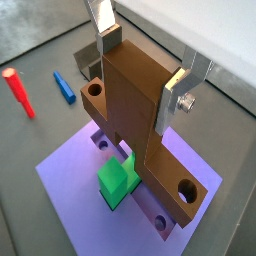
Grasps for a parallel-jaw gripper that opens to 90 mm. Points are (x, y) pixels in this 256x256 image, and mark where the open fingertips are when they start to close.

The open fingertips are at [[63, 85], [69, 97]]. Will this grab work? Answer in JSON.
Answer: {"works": false, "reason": "too_narrow"}

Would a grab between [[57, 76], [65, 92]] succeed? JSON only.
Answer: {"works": false, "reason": "too_narrow"}

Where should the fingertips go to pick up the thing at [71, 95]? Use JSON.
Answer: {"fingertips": [[57, 92], [70, 83]]}

